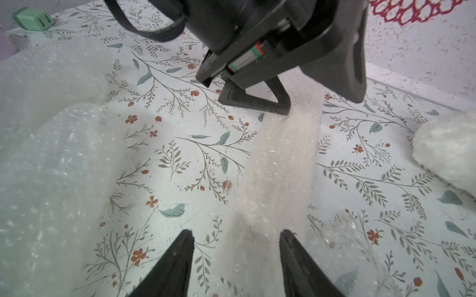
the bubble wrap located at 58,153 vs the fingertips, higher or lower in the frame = higher
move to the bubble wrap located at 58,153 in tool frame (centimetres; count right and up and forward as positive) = [-14, 2, 5]
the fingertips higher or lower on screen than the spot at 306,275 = higher
